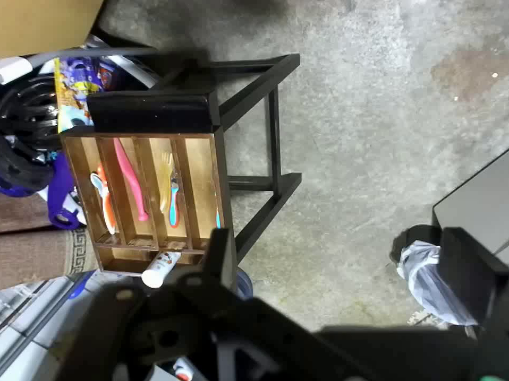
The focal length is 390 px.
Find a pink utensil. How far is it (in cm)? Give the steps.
Pixel: (125, 166)
Edges: (116, 138), (145, 219)
Size in pixels = √((145 - 116)² + (219 - 138)²) = 86 px
True size ≈ 17.3 cm
Distance from the camera = focal length × true size / size in pixels = 390 × 17.3 / 86 = 78.5 cm
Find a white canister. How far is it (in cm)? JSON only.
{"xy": [163, 263], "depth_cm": 76.3}
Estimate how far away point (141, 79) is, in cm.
123.3
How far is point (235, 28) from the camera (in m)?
1.269
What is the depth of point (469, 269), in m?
0.137
